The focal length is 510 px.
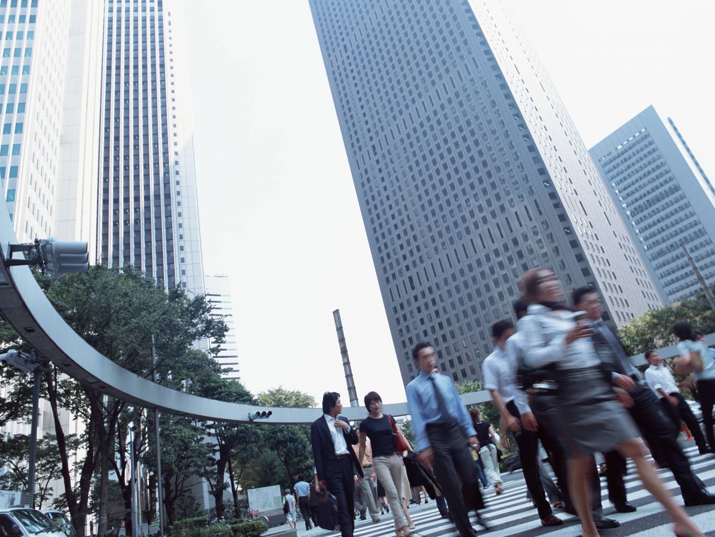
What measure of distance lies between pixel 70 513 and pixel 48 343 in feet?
31.4

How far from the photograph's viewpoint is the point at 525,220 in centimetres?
7760

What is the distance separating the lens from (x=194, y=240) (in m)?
78.7

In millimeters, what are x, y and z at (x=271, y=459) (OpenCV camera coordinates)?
(-7024, 15545, 41362)

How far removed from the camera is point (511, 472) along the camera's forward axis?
18.3 metres

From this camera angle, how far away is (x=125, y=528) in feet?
120

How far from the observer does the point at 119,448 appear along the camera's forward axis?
22.3 metres

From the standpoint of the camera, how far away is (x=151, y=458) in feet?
87.6

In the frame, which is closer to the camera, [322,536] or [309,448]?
[322,536]

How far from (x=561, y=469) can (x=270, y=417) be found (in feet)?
56.6

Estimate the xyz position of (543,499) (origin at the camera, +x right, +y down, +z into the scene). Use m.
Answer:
(1.53, 1.90, 4.20)

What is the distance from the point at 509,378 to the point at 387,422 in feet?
7.07

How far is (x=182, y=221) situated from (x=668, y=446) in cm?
8204

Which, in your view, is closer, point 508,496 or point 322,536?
point 508,496

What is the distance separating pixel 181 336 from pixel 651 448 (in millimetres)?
17607

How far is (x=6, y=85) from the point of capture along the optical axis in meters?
51.7

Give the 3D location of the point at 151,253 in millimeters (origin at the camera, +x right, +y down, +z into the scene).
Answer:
(-30563, -2268, 75289)

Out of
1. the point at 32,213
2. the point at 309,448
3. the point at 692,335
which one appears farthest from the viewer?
the point at 32,213

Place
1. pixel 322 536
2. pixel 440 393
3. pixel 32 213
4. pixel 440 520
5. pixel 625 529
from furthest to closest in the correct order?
1. pixel 32 213
2. pixel 322 536
3. pixel 440 520
4. pixel 440 393
5. pixel 625 529

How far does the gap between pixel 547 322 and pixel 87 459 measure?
69.5 ft

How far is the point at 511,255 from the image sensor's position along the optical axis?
79.3 meters

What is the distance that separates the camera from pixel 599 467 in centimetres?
709
